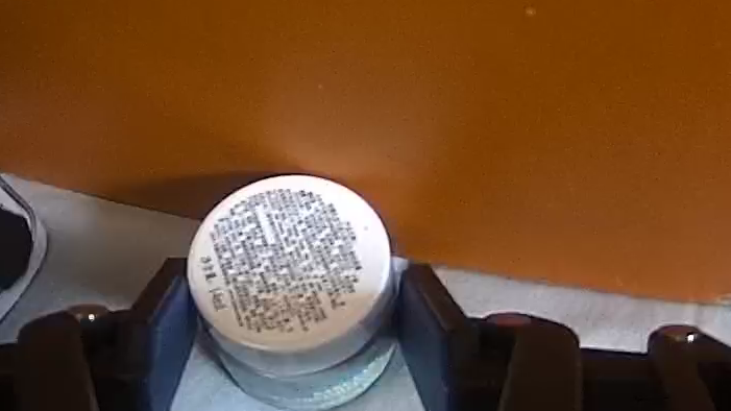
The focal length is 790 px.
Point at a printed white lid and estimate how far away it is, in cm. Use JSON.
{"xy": [288, 265], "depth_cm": 12.1}
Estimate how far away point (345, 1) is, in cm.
11.5
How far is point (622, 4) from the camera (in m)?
0.10
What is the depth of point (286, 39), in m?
0.13
